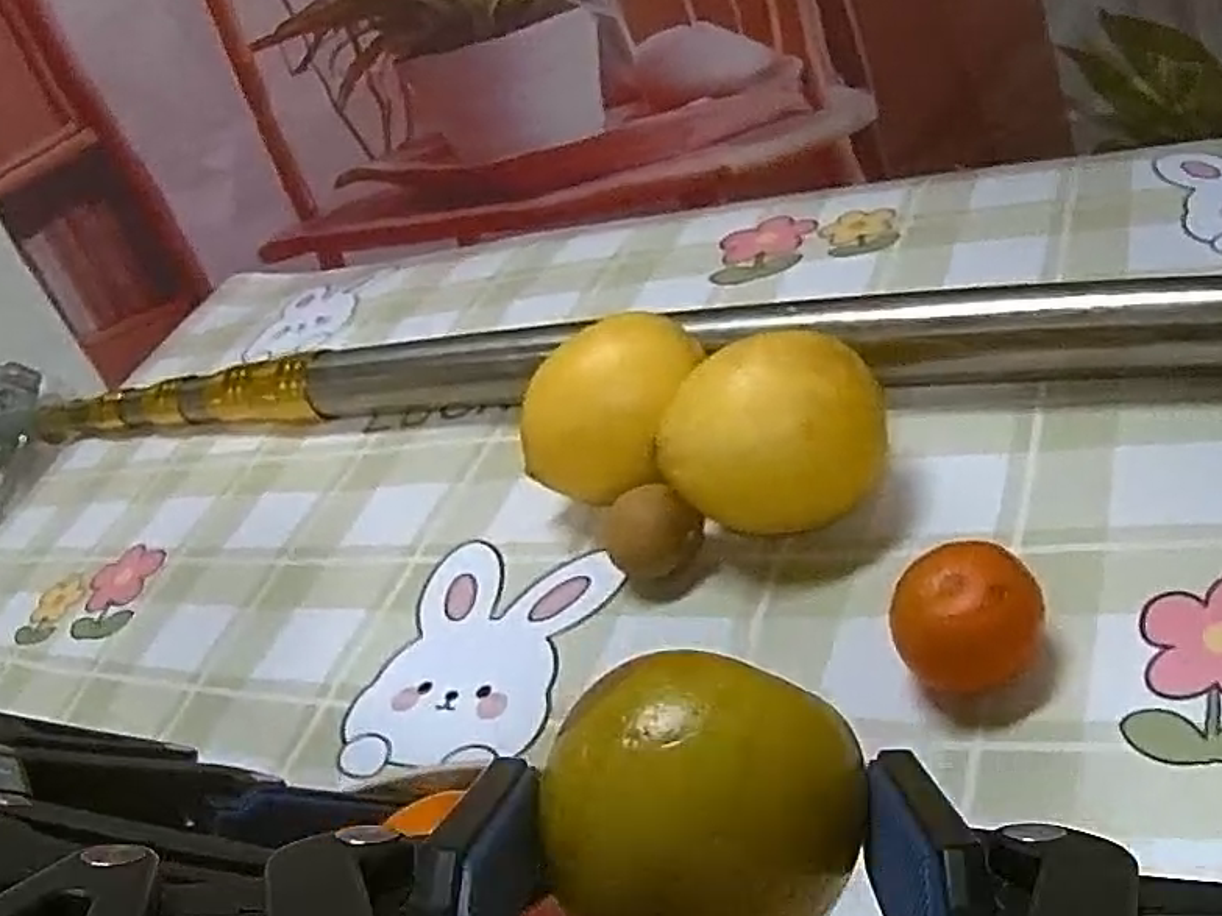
Teleop here, how wide is the small brown round fruit near (646, 526) so I can set the jaws?
A. 15 mm
B. 27 mm
C. 85 mm
D. 47 mm
B.
Can I get the width of the small orange fruit near (968, 604)?
A. 35 mm
B. 59 mm
A.
camera to the yellow-green fruit near (698, 787) distance pls
A. 17 mm
B. 34 mm
C. 126 mm
D. 65 mm
C.
i need the depth for the small brown round fruit near (646, 526)
A. 548 mm
B. 323 mm
B.
How far does the small orange fruit near (968, 604) lie from the point of view of this shot?
A. 518 mm
B. 1066 mm
C. 2192 mm
D. 252 mm
D.
Measure the small orange fruit near (968, 604) to the small brown round fruit near (646, 526), straight line.
A. 191 mm
B. 103 mm
B.
